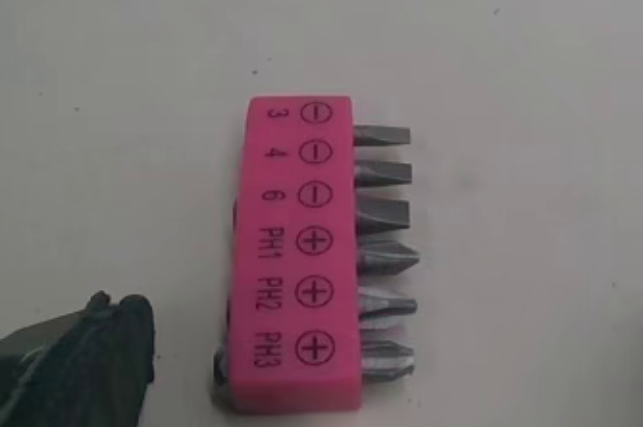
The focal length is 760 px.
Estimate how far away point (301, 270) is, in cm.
9.5
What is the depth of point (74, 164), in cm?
11.4
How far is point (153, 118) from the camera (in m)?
0.120
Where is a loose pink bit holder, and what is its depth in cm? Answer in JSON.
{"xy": [297, 256], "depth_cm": 9.6}
